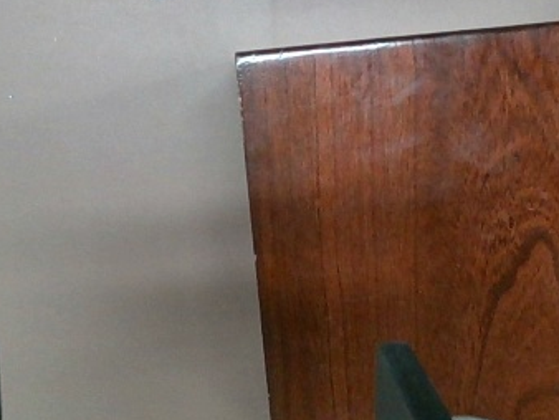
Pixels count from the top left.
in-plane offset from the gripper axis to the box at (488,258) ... Right by 0.153 m, down by 0.032 m.
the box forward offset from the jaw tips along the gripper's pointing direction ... 0.184 m.
